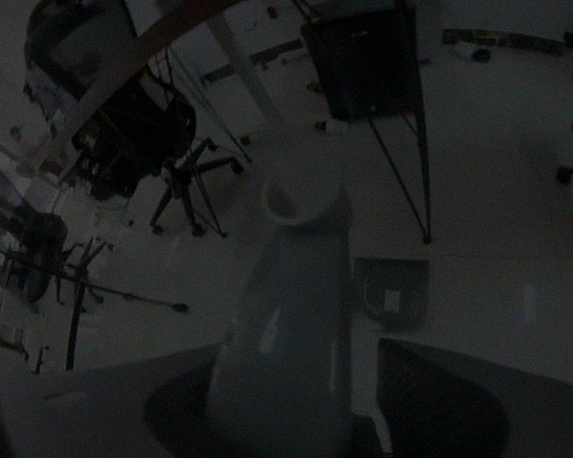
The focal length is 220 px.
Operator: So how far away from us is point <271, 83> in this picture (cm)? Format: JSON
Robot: {"value_cm": 154}
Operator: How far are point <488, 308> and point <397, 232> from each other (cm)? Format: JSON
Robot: {"value_cm": 39}
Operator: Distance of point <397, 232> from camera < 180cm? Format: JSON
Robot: {"value": true}
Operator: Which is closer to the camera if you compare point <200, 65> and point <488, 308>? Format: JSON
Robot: {"value": "point <488, 308>"}
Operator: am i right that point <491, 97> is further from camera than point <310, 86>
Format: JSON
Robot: {"value": false}
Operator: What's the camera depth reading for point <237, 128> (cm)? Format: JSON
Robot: {"value_cm": 140}
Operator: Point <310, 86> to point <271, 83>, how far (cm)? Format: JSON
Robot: {"value_cm": 43}
